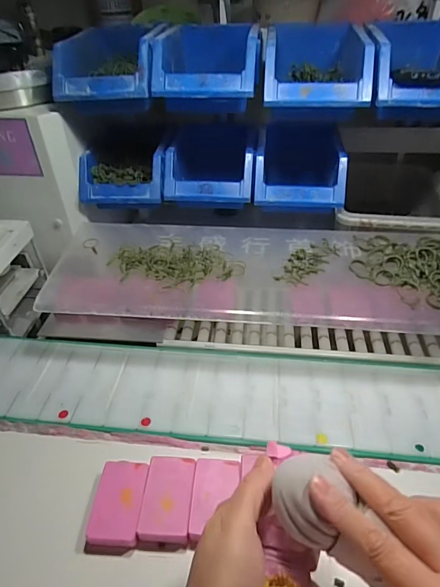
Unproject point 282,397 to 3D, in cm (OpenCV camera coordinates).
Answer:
(7.1, 12.0, 44.8)

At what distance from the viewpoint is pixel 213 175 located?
2.286 feet

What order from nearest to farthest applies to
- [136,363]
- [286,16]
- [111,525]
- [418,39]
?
1. [111,525]
2. [136,363]
3. [418,39]
4. [286,16]

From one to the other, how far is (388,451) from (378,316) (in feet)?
0.64

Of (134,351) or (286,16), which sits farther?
(286,16)

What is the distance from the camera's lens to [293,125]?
64.3 centimetres

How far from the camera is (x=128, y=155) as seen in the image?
2.037 feet

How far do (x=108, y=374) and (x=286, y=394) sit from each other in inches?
8.53

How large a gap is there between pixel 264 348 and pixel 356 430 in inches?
5.96

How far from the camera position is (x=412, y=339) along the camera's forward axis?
0.53m

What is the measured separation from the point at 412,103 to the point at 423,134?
0.23 metres

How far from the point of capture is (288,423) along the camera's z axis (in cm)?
42.3

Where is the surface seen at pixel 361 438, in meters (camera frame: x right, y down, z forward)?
(0.148, 0.152, 0.408)

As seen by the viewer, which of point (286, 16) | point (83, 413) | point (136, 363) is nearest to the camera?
point (83, 413)

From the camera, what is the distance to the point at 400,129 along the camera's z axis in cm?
64.2

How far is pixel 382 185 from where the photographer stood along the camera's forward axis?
2.268ft

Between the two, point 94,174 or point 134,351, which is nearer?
point 134,351

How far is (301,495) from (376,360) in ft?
0.96

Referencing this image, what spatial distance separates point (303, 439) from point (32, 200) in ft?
1.59

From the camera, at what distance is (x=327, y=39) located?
558 mm

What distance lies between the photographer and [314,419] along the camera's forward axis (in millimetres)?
426

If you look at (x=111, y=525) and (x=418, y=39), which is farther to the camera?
(x=418, y=39)

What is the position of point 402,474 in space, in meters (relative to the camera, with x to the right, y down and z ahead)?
(0.181, 0.180, 0.388)
